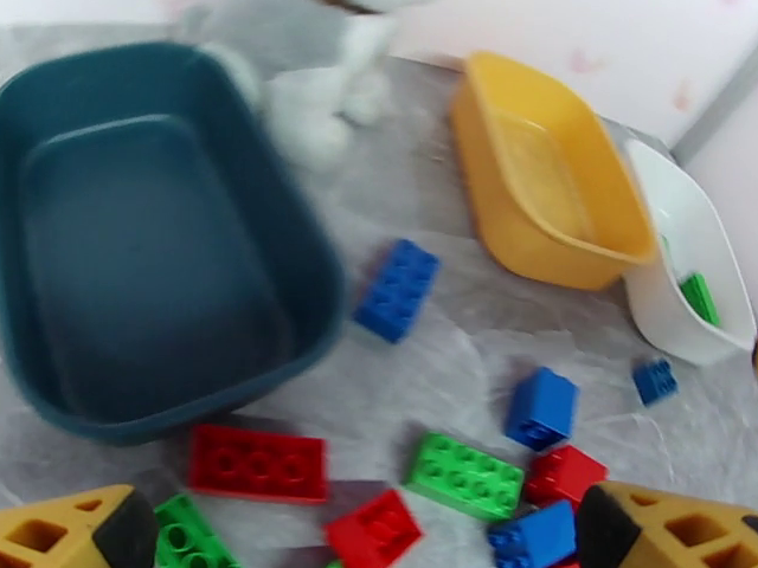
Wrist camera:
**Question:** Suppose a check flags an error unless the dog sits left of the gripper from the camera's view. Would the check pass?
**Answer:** yes

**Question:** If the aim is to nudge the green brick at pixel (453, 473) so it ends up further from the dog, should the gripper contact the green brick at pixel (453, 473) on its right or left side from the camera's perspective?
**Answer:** left

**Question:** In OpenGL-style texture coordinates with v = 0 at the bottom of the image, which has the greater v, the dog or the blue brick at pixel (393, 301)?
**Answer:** the dog

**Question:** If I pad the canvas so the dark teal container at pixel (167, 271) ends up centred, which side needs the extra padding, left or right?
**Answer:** left

